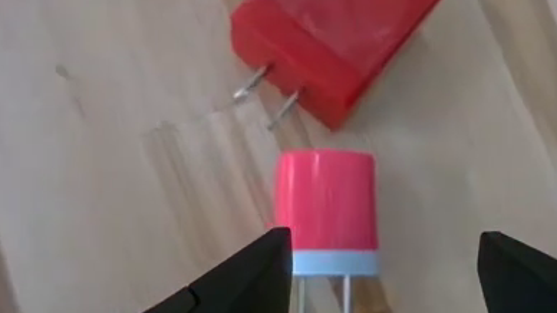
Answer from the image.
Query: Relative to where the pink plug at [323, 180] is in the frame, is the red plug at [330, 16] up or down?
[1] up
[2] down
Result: 1
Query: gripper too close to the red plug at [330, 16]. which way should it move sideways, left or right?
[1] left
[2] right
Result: 2
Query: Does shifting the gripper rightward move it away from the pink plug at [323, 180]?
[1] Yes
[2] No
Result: 1
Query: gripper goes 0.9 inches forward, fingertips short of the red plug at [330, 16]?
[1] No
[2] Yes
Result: 2
